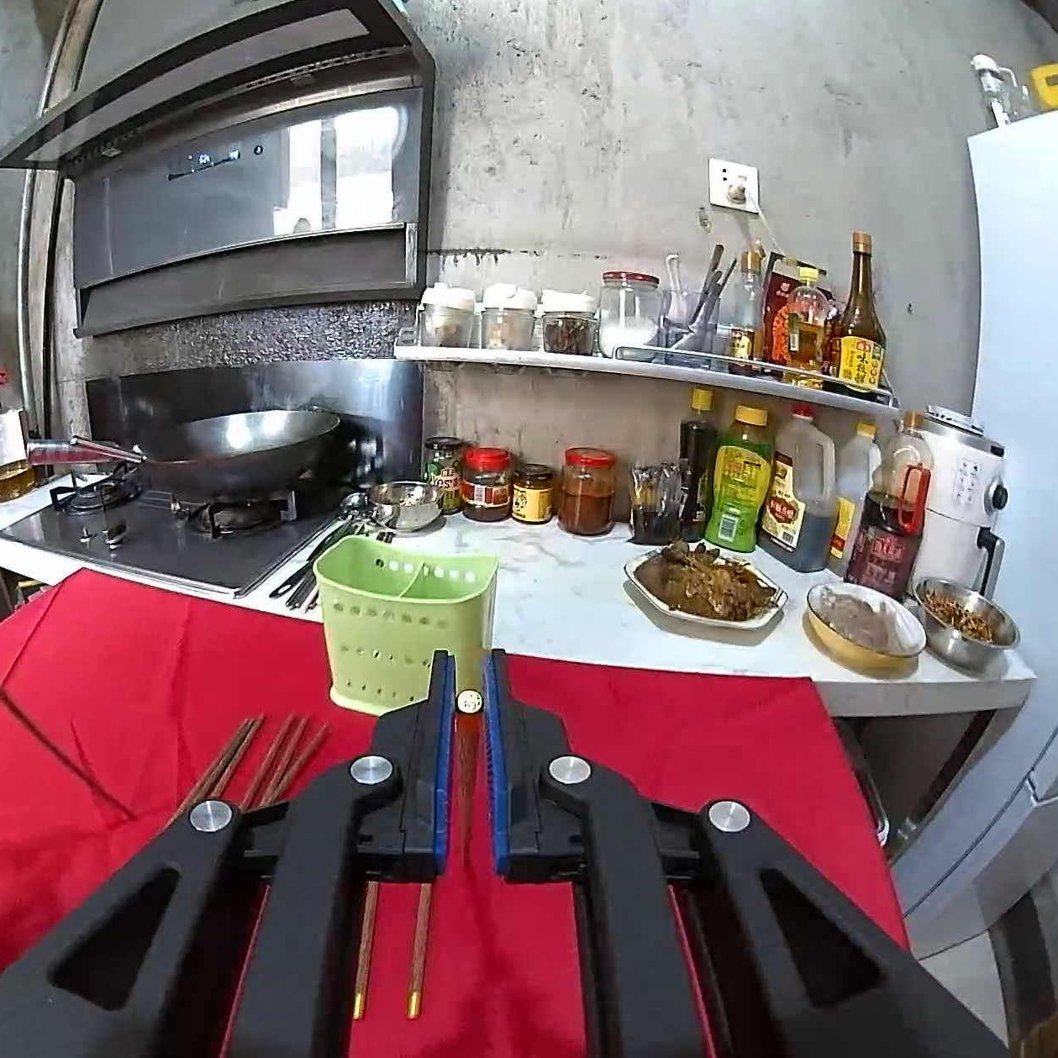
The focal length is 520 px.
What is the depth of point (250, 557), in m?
0.700
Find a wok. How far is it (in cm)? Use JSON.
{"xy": [233, 456], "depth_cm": 64.1}
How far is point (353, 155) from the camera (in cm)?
68.3
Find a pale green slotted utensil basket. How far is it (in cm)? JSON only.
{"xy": [392, 604], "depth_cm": 38.7}
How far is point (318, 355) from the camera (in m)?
0.900
